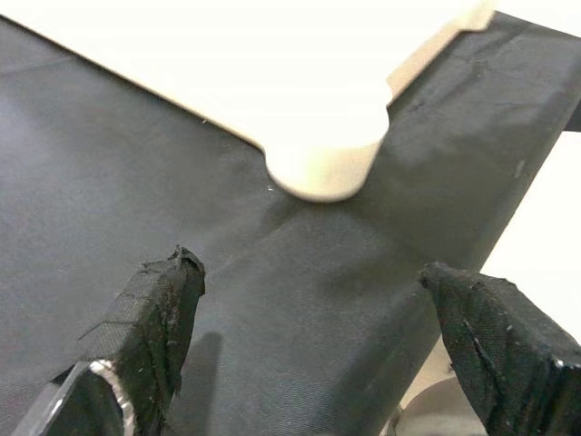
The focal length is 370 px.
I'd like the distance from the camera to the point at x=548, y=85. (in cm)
31.8
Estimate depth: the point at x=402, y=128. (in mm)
253
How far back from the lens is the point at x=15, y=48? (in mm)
262
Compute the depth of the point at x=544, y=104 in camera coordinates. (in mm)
298
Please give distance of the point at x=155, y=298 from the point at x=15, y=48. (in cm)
29.2
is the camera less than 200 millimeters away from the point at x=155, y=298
yep
